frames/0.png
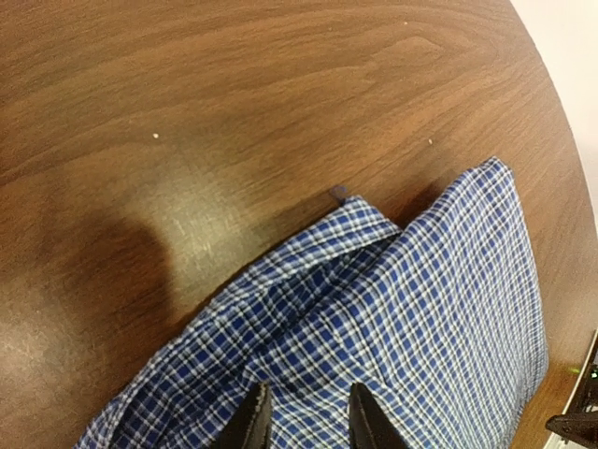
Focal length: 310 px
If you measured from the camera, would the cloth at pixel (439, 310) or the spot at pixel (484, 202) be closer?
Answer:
cloth at pixel (439, 310)
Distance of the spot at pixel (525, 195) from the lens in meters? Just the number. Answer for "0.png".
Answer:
0.227
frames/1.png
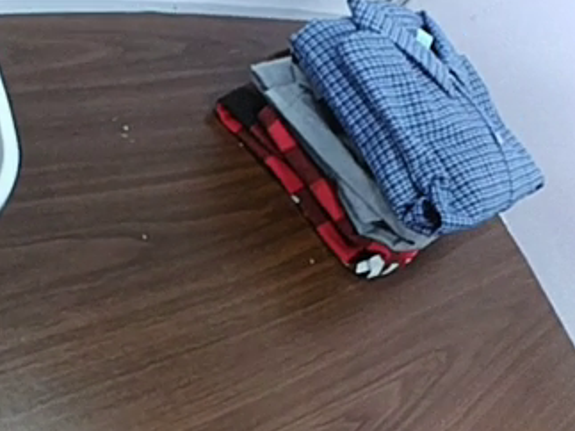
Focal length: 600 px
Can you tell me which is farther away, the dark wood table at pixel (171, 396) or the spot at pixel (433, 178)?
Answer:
spot at pixel (433, 178)
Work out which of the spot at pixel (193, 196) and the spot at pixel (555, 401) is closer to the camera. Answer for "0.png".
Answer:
spot at pixel (193, 196)
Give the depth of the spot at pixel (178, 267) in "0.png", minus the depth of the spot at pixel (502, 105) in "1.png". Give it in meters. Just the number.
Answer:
-0.669
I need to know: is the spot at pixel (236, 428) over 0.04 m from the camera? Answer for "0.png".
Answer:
Yes.
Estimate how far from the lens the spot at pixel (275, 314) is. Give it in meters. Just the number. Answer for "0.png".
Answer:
0.119
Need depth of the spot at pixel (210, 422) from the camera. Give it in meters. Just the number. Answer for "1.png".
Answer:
0.366
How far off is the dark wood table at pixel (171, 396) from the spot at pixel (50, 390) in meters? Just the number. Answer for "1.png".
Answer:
0.079
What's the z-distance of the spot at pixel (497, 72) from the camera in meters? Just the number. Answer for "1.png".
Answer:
0.775
